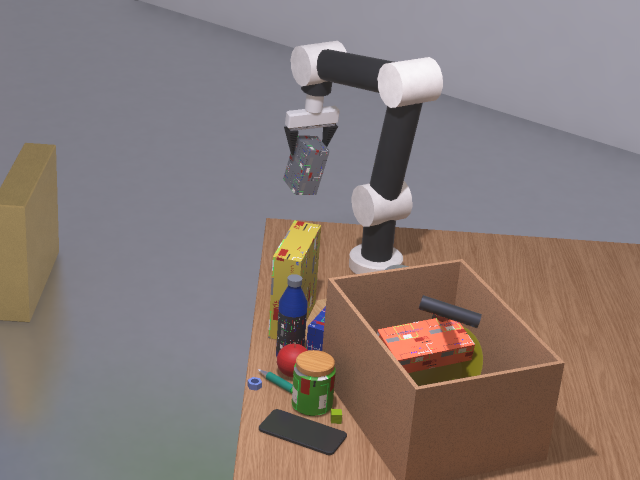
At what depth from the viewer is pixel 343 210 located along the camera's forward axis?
4.931m

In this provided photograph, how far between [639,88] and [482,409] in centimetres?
345.3

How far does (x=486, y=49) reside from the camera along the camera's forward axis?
5.850m

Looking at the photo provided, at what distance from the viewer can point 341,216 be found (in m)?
4.886

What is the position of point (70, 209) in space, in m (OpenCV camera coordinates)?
(-0.916, -0.112, 4.788)

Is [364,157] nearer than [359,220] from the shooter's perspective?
No

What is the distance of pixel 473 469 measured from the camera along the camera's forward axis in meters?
2.401

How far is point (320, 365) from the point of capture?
250.6cm

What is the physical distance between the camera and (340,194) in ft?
16.572

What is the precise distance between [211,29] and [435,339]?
4426 millimetres

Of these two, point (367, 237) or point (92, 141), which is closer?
point (367, 237)

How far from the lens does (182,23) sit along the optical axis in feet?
21.967

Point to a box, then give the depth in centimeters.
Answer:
(296, 262), 267.7 centimeters

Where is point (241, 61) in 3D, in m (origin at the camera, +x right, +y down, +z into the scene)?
(-0.377, -0.858, 6.266)

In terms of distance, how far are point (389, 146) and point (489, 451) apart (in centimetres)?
77.7

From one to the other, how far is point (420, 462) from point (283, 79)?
394.0cm

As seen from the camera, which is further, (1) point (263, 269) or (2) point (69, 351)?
(2) point (69, 351)

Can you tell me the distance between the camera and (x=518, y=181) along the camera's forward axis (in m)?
5.267
